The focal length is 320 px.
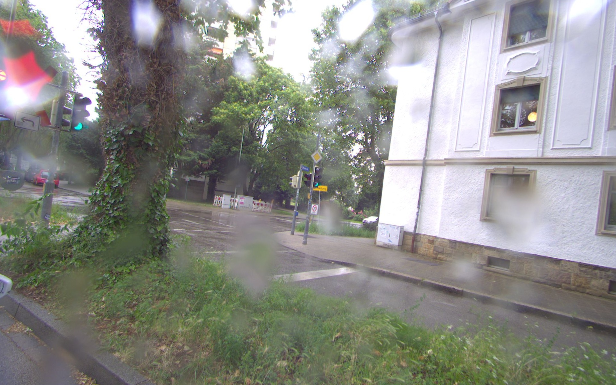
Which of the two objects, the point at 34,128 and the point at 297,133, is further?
the point at 297,133

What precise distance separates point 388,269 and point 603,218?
6.36 meters

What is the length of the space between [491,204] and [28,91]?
44.1ft

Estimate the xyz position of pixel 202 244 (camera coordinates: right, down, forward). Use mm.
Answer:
(-3148, 1230, 9351)

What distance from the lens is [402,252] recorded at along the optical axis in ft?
43.7

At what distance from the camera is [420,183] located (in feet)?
44.7

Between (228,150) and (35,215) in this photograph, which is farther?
(228,150)

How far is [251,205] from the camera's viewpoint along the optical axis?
3371 centimetres

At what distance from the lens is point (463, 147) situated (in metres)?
12.2

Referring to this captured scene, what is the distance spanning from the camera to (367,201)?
66.1m

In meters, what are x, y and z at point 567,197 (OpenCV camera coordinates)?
(7.96, -0.11, 9.76)

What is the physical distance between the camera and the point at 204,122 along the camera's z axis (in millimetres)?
35290

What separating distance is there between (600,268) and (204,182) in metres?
46.5

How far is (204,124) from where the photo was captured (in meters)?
35.2

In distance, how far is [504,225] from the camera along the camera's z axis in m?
10.9

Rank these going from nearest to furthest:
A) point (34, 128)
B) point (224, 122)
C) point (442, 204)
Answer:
point (34, 128) → point (442, 204) → point (224, 122)

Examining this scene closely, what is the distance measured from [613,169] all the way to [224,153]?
97.4ft

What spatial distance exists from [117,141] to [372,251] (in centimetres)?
2902

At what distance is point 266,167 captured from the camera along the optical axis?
3916 cm

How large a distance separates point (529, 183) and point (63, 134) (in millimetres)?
13199

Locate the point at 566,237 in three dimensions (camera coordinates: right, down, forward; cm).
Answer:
(786, 108, 969)

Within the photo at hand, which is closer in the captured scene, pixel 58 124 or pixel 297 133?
pixel 58 124

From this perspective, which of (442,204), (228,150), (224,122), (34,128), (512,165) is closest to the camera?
(34,128)
